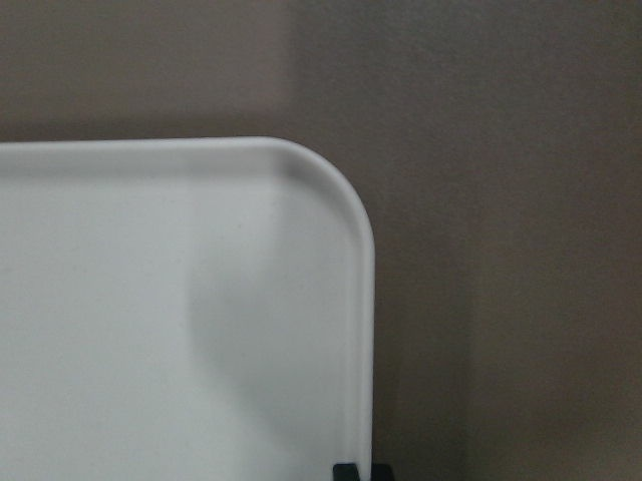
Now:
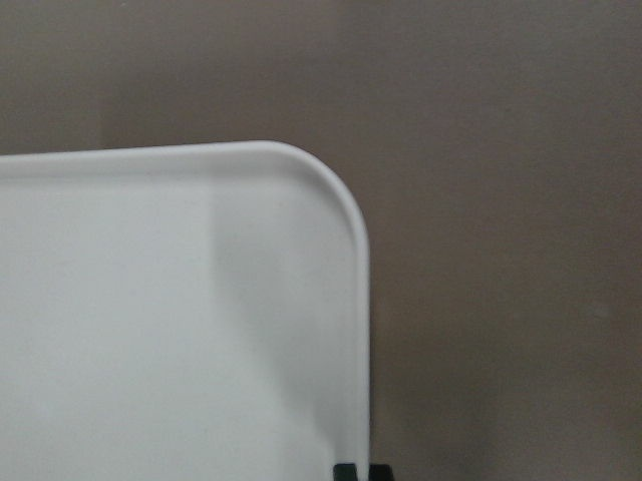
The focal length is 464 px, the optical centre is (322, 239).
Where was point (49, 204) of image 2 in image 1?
out of view
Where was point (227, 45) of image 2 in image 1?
out of view
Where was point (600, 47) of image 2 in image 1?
out of view
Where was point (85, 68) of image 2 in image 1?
out of view
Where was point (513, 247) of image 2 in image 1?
out of view
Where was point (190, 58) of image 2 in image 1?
out of view
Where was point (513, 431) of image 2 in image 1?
out of view
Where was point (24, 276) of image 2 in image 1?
out of view
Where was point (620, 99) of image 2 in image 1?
out of view
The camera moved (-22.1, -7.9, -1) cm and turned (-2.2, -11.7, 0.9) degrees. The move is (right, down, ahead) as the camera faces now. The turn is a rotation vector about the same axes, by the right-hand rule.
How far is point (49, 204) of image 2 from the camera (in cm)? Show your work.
In image 1: out of view, so can't triangulate
Estimated depth ≈ 18.5 cm
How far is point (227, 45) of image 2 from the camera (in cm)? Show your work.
In image 1: out of view, so can't triangulate
Estimated depth ≈ 25.2 cm
